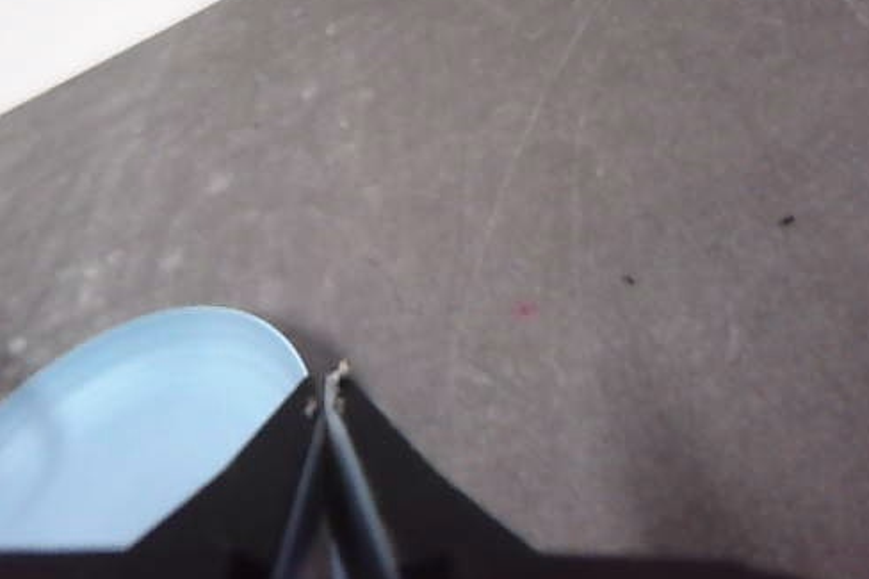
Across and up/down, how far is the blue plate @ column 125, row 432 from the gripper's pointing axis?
Left by 8.6 centimetres, down by 12.9 centimetres
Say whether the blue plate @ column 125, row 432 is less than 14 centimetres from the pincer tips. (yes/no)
No
